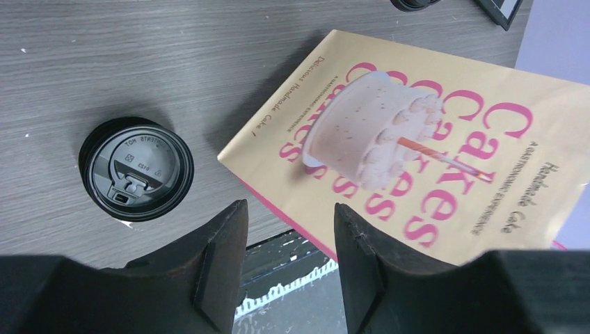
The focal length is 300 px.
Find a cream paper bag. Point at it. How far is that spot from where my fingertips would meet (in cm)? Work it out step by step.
Where the fingertips would meet: pixel (289, 205), depth: about 14.9 cm
Cream paper bag: pixel (410, 132), depth: about 24.8 cm
Forward = object depth - fingertip depth = 24.8 - 14.9 = 9.9 cm
Right of the fingertips: about 9.8 cm
Down from the fingertips: about -4.8 cm
Straight-line distance = sqrt(forward^2 + right^2 + down^2) = sqrt(9.9^2 + 9.8^2 + (-4.8)^2) = 14.7 cm
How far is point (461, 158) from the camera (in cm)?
22.3
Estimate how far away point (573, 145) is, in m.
0.204
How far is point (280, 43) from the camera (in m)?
0.356
